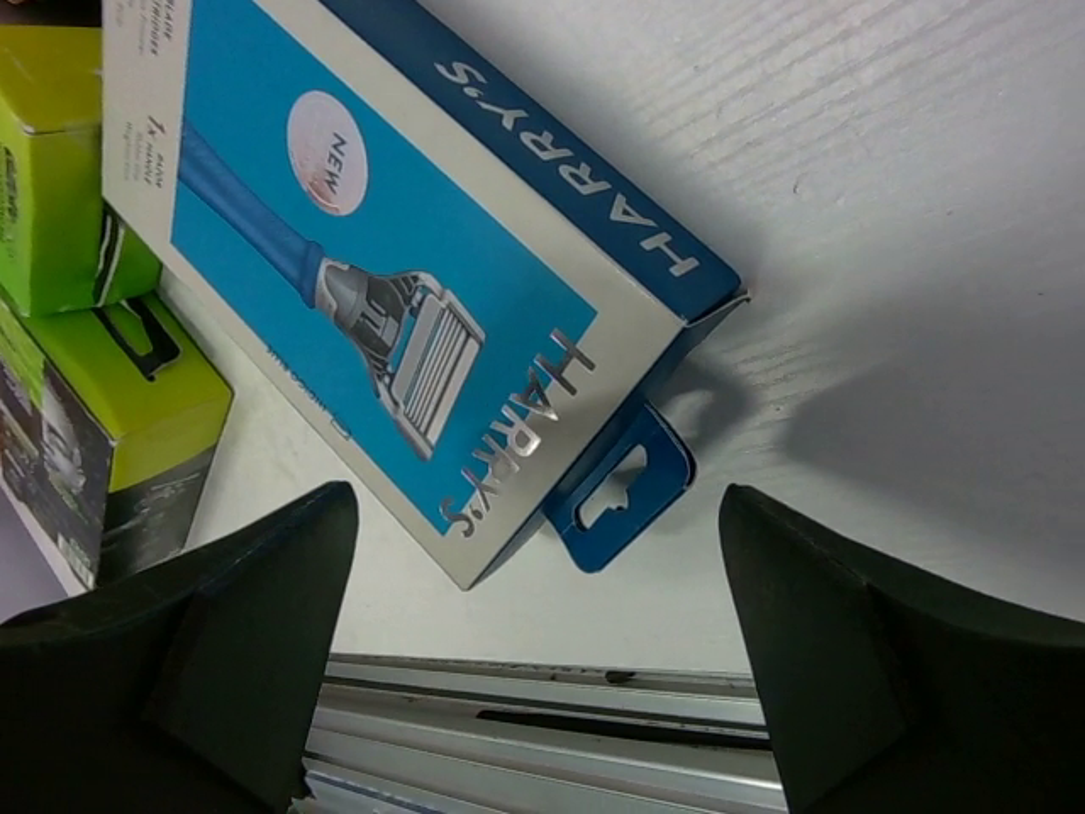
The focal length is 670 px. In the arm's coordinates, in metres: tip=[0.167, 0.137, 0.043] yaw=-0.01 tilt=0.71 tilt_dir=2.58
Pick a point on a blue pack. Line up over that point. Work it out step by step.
Blue pack: at (458, 289)
Where the gripper would land: (555, 464)
Error right in the picture ~ -0.028 m
Error up in the picture ~ 0.037 m
Picture right, in the arm's axes = (cos(yaw), sin(yaw)) = (cos(-0.01), sin(-0.01)) = (1.000, -0.010)
Picture up, in the arm's axes = (-sin(yaw), cos(yaw)) = (0.010, 1.000)
Move = error right * picture right + error up * picture up = -0.028 * (1.000, -0.010) + 0.037 * (0.010, 1.000) = (-0.028, 0.037) m
Goal = tip + move = (0.167, 0.137) + (-0.028, 0.037) = (0.139, 0.174) m
Distance to move = sqrt((-0.028)**2 + 0.037**2) = 0.046 m
Lined up already (within 0.02 m)? 0.046 >= 0.02, so no
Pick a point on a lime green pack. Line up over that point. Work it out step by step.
Lime green pack: at (114, 402)
Where the gripper would land: (555, 464)
Error right in the picture ~ -0.208 m
Error up in the picture ~ -0.046 m, ignoring height (the point only appears above the landing spot because of the viewpoint)
Picture right, in the arm's axes = (cos(yaw), sin(yaw)) = (cos(-0.01), sin(-0.01)) = (1.000, -0.010)
Picture up, in the arm's axes = (-sin(yaw), cos(yaw)) = (0.010, 1.000)
Move = error right * picture right + error up * picture up = -0.208 * (1.000, -0.010) + (-0.046) * (0.010, 1.000) = (-0.208, -0.044) m
Goal = tip + move = (0.167, 0.137) + (-0.208, -0.044) = (-0.041, 0.093) m
Distance to move = sqrt((-0.208)**2 + (-0.044)**2) = 0.213 m
Lined up already (within 0.02 m)? 0.213 >= 0.02, so no
